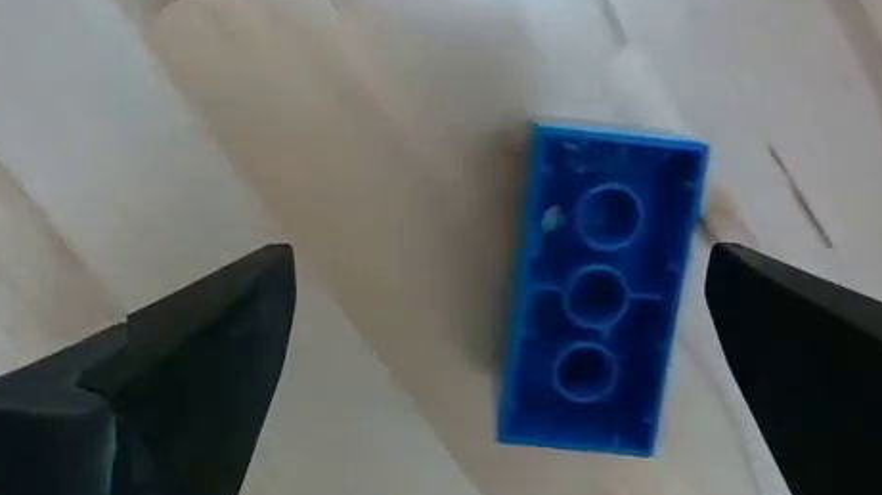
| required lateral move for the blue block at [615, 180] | right |
